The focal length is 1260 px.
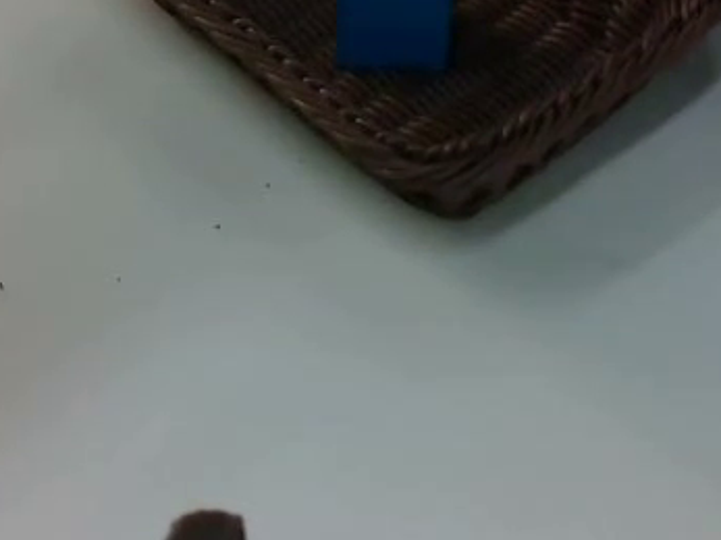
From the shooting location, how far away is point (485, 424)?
0.468 metres

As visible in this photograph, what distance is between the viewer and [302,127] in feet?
1.877

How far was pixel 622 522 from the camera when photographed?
0.442 meters

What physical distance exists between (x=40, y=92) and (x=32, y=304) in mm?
130

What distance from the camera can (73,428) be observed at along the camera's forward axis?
0.466m

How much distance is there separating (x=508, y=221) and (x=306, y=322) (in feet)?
0.327

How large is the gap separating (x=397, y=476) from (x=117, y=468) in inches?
3.98

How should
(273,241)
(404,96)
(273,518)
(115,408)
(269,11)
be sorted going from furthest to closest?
(269,11)
(404,96)
(273,241)
(115,408)
(273,518)

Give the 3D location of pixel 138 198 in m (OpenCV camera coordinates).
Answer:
(-0.096, -0.031, 0.543)

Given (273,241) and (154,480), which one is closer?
(154,480)

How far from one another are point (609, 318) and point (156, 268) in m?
0.183

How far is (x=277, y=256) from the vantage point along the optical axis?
0.522 meters

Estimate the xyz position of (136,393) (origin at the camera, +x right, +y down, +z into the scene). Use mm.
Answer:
(-85, 47, 476)

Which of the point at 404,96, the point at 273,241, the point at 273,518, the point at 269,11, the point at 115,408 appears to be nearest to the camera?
the point at 273,518

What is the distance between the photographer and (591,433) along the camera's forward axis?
46.6 centimetres

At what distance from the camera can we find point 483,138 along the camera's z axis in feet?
1.553

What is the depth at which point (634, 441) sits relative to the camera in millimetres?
463

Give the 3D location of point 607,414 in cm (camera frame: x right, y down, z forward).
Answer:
(9.0, 5.3, 47.1)

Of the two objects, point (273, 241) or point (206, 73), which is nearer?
point (273, 241)

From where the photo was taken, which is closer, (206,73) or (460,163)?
(460,163)

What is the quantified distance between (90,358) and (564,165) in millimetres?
220

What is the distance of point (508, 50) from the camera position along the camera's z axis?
586mm

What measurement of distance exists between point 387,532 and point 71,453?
0.119m
